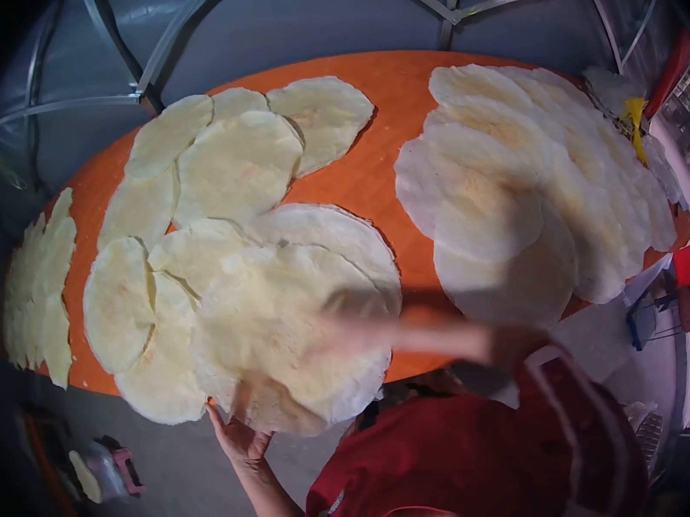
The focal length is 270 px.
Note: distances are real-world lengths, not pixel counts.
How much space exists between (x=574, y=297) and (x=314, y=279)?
577 mm

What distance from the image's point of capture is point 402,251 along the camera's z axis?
0.491 metres

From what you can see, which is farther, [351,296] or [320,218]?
[320,218]

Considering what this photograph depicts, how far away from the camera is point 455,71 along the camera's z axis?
0.653 meters

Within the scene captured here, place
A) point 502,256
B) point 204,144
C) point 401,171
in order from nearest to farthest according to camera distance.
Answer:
point 502,256
point 401,171
point 204,144

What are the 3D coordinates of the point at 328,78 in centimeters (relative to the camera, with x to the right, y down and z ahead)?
(-5.8, -53.4, 65.6)

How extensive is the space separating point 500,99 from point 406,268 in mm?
642

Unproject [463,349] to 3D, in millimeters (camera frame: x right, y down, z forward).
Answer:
(142, 111, 286)

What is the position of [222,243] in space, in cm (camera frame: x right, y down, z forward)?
(-26.1, -3.1, 52.3)

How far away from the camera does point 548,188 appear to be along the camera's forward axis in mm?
499

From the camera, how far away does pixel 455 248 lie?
48.6 centimetres

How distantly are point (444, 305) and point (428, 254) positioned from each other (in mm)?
103

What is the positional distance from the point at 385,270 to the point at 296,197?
0.816 feet

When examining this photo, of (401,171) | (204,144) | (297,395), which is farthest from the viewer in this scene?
(204,144)

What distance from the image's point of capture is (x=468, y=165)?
54.3cm

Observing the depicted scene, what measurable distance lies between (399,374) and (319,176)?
439 mm

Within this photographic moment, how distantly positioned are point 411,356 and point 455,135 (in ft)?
1.731

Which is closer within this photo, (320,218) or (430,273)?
(430,273)

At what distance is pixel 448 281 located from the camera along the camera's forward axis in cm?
46.8

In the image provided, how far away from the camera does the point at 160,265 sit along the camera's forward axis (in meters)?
0.519

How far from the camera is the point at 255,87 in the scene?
0.699 m

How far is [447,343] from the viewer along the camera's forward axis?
293 mm

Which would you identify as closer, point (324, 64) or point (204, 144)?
point (204, 144)
